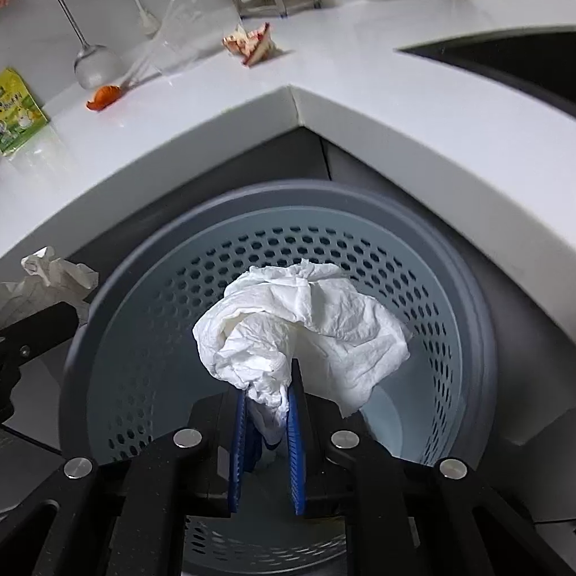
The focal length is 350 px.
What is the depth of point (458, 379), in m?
0.15
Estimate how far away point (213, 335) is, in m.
0.12
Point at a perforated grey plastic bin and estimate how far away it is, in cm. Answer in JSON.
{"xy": [134, 379], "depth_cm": 26.8}
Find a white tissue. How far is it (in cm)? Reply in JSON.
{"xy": [304, 312], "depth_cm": 12.1}
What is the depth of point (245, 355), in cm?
11.2
